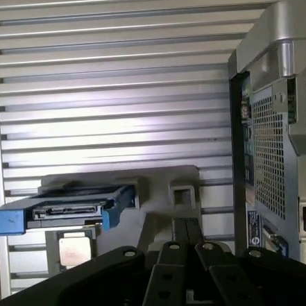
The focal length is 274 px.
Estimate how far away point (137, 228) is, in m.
0.374
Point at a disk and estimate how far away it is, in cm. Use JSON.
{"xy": [66, 212], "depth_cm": 22.6}
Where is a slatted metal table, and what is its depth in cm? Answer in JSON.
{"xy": [117, 77], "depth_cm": 37.7}
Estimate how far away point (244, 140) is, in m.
0.353
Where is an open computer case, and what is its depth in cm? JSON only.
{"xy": [276, 111], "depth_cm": 22.2}
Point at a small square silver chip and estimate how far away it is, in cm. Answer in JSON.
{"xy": [75, 250], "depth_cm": 36.0}
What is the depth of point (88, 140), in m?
0.380
